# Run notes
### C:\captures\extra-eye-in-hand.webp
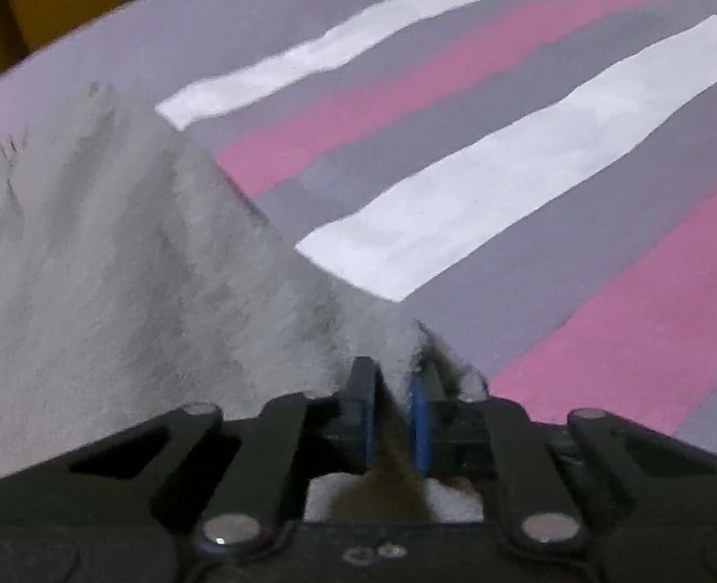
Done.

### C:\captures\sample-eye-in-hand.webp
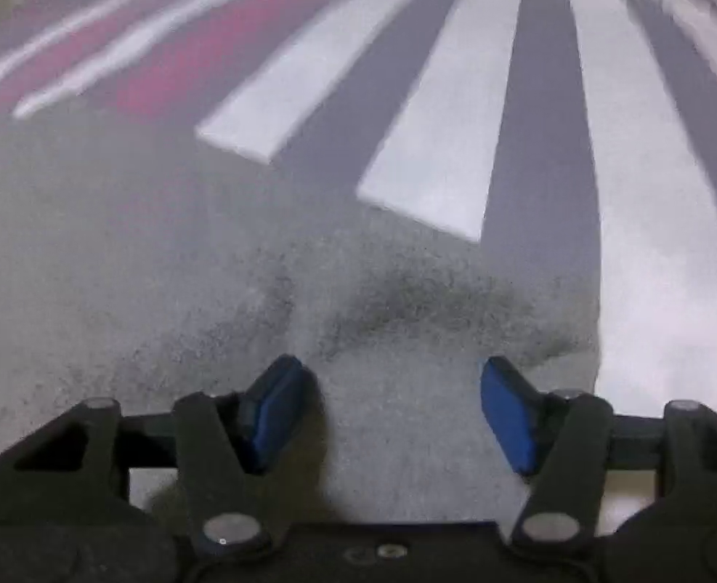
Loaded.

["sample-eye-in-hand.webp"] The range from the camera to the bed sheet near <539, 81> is 12 inches.
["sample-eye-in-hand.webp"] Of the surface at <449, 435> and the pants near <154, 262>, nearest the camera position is the surface at <449, 435>.
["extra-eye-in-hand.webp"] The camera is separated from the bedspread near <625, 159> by 7 inches.
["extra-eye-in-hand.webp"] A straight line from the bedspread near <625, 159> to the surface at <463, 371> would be 4 inches long.
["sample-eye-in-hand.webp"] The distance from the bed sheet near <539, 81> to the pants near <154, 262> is 10 inches.
